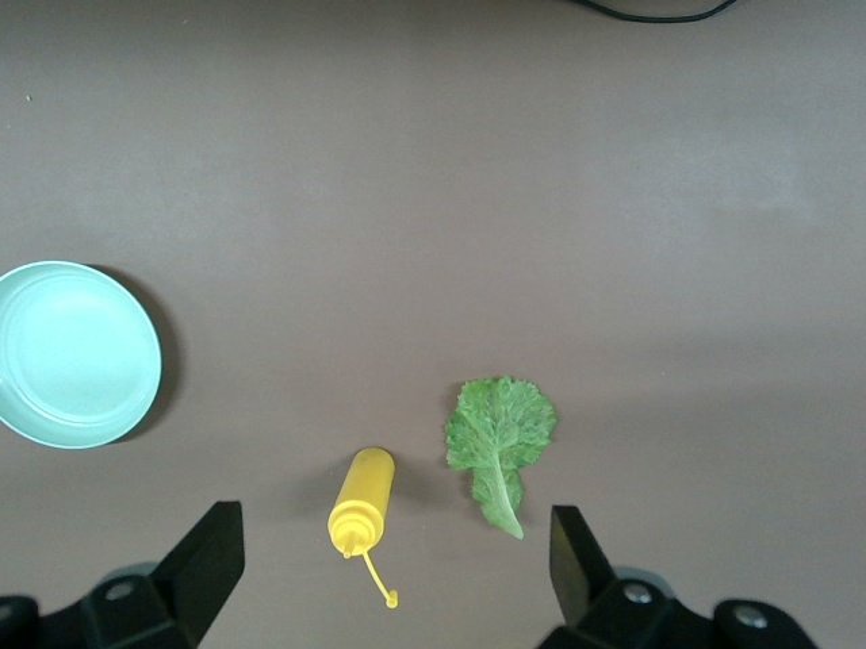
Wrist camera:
(1) When handing tools across in bottom-to-top image order, which of the leaf or the yellow squeeze bottle at (356, 521) passes over first?
Solution: the yellow squeeze bottle
(2) If the yellow squeeze bottle at (356, 521) started tipping sideways toward the leaf, which side of the yellow squeeze bottle at (356, 521), left or right as the camera sees it, would need a brace?
Solution: right
(3) When handing tools across in bottom-to-top image order, which of the yellow squeeze bottle at (356, 521) or the leaf passes over last?
Solution: the leaf
(4) To keep a tool well away from the leaf, on which side of the yellow squeeze bottle at (356, 521) should it wait, left or right in the image?
Solution: left
